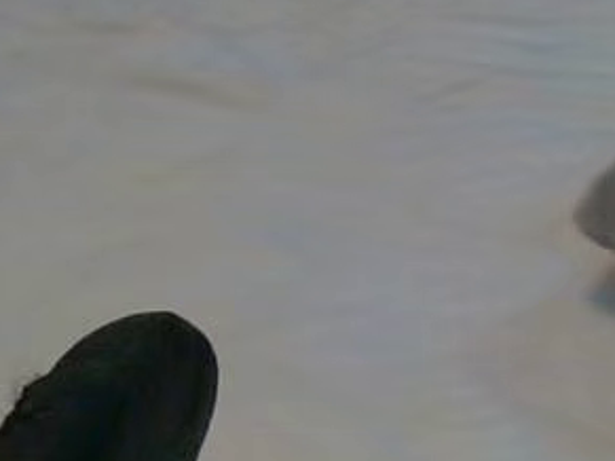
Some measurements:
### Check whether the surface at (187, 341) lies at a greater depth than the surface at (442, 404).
no

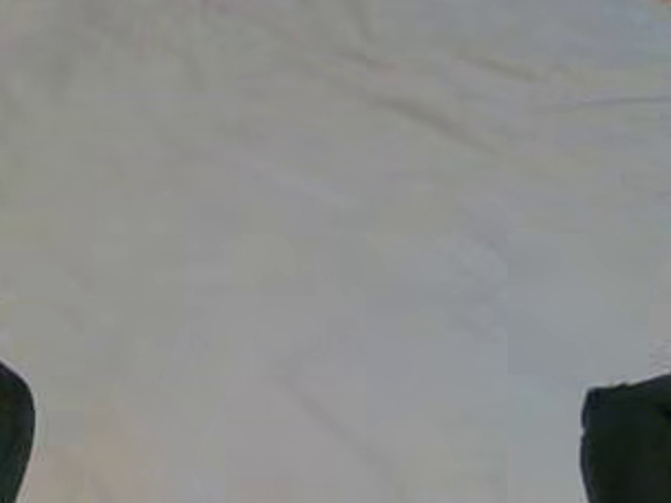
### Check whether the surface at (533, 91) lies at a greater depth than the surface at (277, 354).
yes

